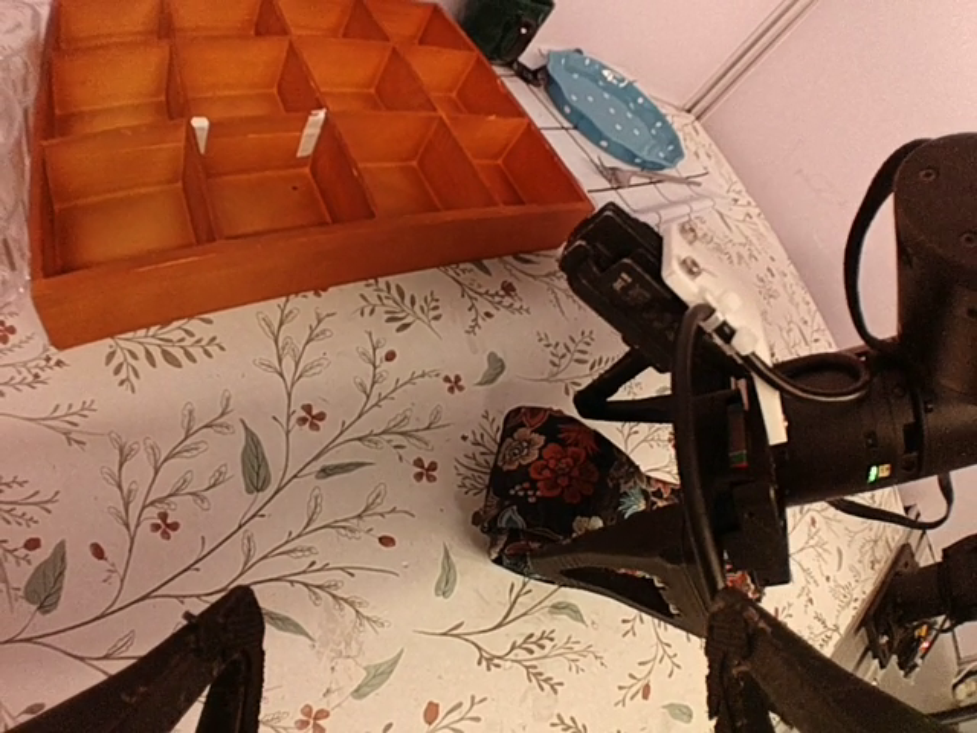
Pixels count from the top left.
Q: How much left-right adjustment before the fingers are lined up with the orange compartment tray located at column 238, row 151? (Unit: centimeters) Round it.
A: Left by 14 centimeters
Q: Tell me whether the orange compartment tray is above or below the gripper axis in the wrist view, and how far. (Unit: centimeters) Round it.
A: Up by 8 centimeters
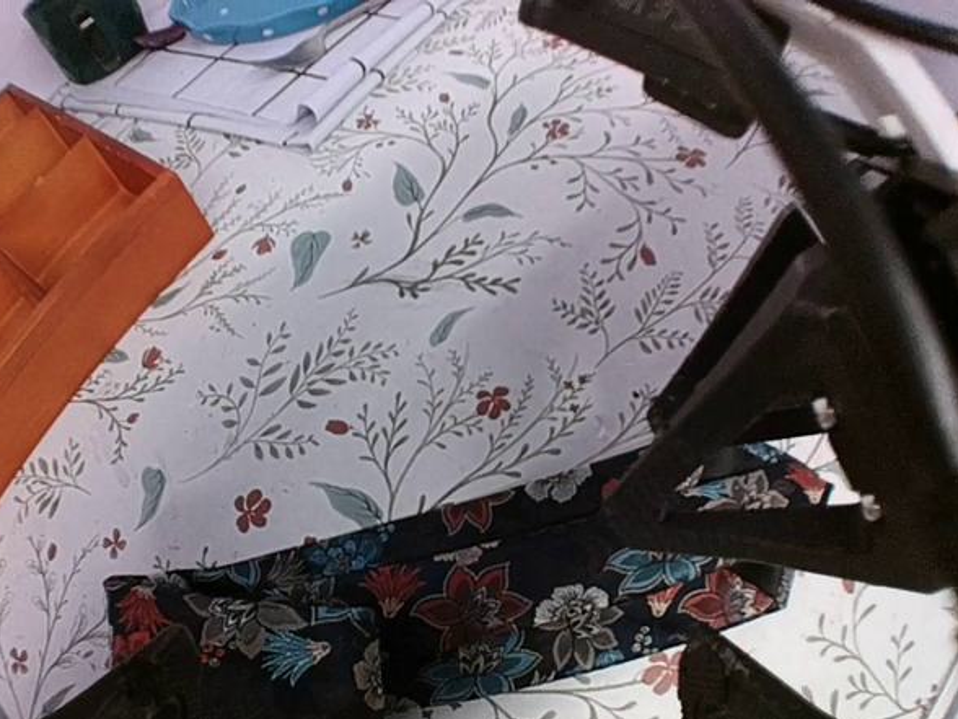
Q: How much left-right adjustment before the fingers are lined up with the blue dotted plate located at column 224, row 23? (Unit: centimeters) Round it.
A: Left by 15 centimeters
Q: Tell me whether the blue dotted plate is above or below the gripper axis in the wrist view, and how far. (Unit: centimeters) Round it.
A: Up by 18 centimeters
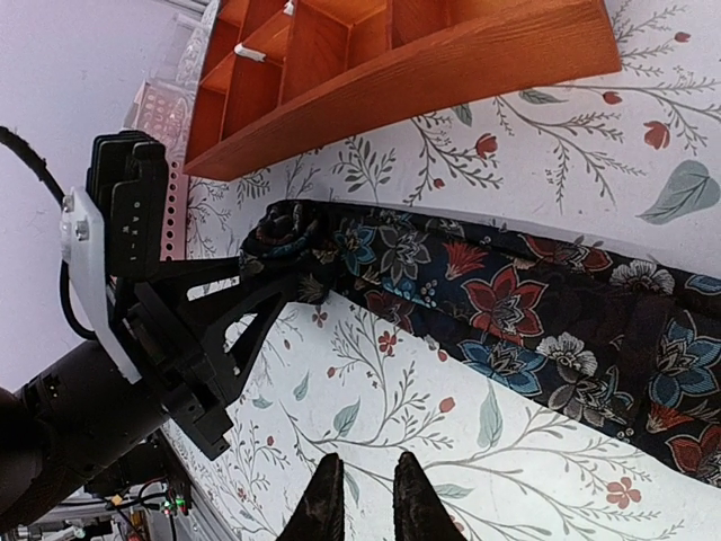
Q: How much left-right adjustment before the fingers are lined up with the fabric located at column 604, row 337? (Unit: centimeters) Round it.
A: Right by 8 centimeters
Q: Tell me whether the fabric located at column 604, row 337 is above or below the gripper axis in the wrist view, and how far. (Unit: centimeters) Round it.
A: Up by 2 centimeters
